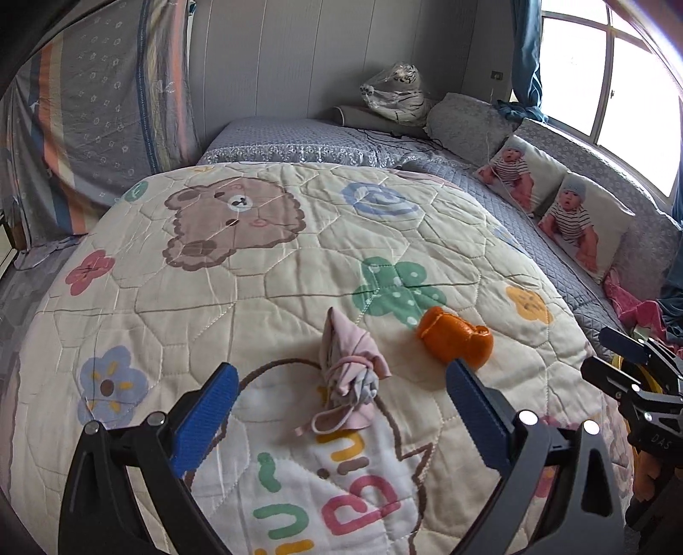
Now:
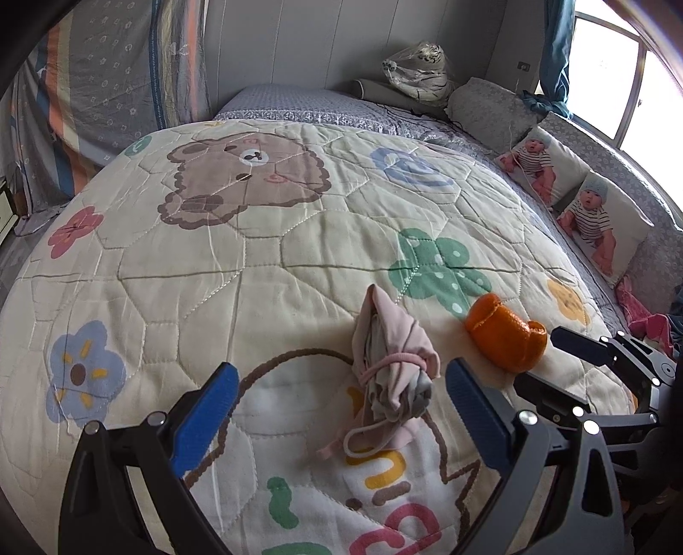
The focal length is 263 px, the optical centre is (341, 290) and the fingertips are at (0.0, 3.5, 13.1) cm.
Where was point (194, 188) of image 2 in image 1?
[191, 234]
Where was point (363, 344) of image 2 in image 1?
[326, 352]
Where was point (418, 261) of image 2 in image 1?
[379, 285]
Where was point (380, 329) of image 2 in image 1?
[336, 340]
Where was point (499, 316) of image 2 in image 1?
[444, 323]
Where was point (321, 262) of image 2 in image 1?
[296, 292]
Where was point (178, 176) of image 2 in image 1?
[176, 223]
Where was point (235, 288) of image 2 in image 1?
[231, 316]
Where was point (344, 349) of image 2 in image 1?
[314, 357]
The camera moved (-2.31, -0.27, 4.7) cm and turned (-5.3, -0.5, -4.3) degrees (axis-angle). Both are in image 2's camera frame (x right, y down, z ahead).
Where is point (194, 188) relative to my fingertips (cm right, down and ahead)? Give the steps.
Match in image 1: (191, 234)
Lens distortion: too large to triangulate
Depth ≈ 22.1 cm
Right of the camera ≈ -14.9 cm
Down from the camera ≈ -10.3 cm
Offset = (right, down, depth) - fingertips = (-14.9, -10.3, 22.1) - (0.0, 3.5, 13.1) = (-14.9, -13.8, 9.0) cm
Between the fingers? no
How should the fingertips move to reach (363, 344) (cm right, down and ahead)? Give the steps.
Match in image 1: (326, 352)
Lens distortion: small
With the camera's turn undone = (326, 352) rotated by (5.3, 0.5, 4.3) degrees = (325, 326)
Parallax in x = 325 - 363 = -38 px
Pixels from centre = 325 - 341 = -16 px
Depth = (focal length × move right - pixels from centre × move ahead) / parallax = (263 × (-2.31) - (-16) × 4.7) / (-38) = (-607.53 - (-75.2)) / (-38) = -532.33 / (-38) = 14.0 cm
Right of the camera = (x - centre x) × depth / focal length = (363 - 341) × 14.0 / 263 = 1.2 cm
Down from the camera = (y - centre y) × depth / focal length = (344 - 290) × 14.0 / 263 = 2.9 cm
Offset = (right, down, depth) - fingertips = (1.2, 2.9, 14.0) - (0.0, 3.5, 13.1) = (1.2, -0.6, 0.9) cm
Between the fingers? maybe
